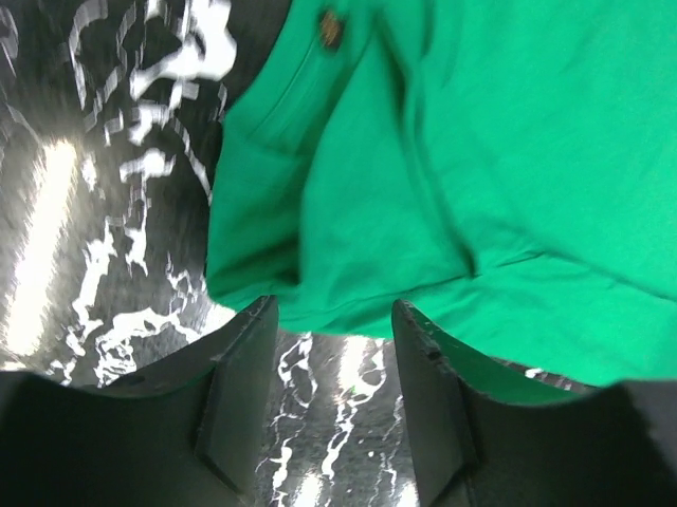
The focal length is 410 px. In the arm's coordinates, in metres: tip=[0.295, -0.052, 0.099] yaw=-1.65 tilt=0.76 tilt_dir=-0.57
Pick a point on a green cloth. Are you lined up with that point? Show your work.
Green cloth: at (469, 164)
Where the gripper would land if lowered vertically: (283, 271)
Error right in the picture ≈ 0.119 m
Error up in the picture ≈ 0.054 m
Picture right, in the arm's axes = (cos(yaw), sin(yaw)) = (cos(-1.65), sin(-1.65)) = (-0.079, -0.997)
Picture up, in the arm's axes = (-sin(yaw), cos(yaw)) = (0.997, -0.079)
Move = error right · picture right + error up · picture up = 0.119 · (-0.079, -0.997) + 0.054 · (0.997, -0.079) = (0.044, -0.123) m
Goal = tip + move = (0.295, -0.052) + (0.044, -0.123) = (0.339, -0.175) m
Distance to move = √(0.044² + (-0.123)²) = 0.131 m
Lined up (within 0.02 m)? 0.131 ≥ 0.02, so no
